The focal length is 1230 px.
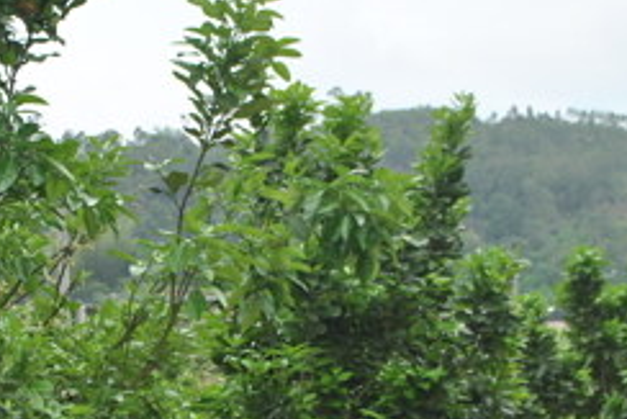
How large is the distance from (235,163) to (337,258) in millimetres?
482

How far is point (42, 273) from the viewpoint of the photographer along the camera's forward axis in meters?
3.77

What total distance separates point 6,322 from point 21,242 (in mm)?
314

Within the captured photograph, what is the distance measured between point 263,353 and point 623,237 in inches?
1964

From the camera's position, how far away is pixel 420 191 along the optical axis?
6.40m

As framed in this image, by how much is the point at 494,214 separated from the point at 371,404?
49.2 metres

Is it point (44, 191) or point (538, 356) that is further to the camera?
point (538, 356)

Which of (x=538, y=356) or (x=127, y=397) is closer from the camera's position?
(x=127, y=397)

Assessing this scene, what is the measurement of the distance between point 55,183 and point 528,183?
188ft

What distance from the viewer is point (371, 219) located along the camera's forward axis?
13.5 feet

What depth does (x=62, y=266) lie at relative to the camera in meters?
4.06

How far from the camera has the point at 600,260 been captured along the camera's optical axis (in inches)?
367

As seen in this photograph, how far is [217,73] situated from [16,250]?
1097 mm

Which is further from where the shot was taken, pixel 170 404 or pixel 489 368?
pixel 489 368

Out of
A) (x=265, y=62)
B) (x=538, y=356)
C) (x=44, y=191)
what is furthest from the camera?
(x=538, y=356)

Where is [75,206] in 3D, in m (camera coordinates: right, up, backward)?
(-0.68, 0.01, -3.49)

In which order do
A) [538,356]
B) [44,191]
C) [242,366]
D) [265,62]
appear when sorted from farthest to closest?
[538,356], [242,366], [265,62], [44,191]

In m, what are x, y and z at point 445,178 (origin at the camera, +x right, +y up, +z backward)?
(0.68, 0.16, -6.46)

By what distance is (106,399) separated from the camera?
352 cm

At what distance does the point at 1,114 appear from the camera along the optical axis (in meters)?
3.40

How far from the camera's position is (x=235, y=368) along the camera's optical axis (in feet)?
18.0

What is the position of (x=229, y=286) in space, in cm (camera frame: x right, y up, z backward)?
(-27, -25, -398)

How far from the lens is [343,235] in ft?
13.1
